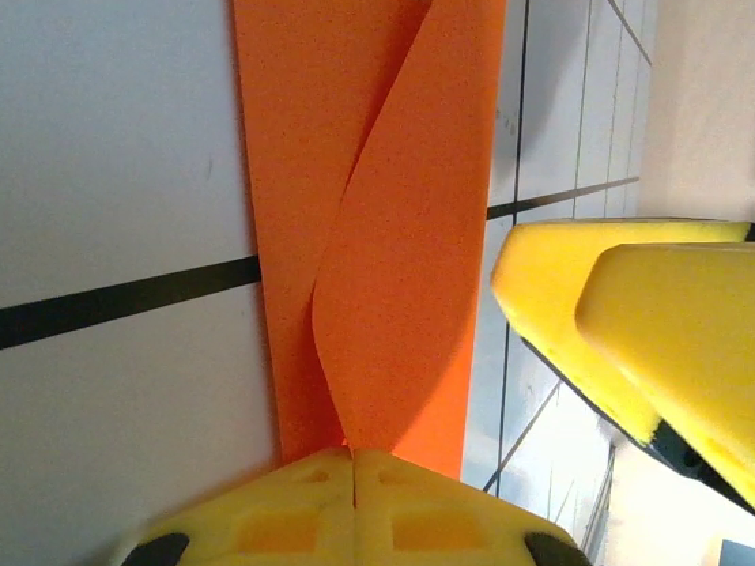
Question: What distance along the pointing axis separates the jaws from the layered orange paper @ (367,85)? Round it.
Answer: 3 centimetres.

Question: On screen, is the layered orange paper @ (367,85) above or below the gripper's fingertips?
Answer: Above.

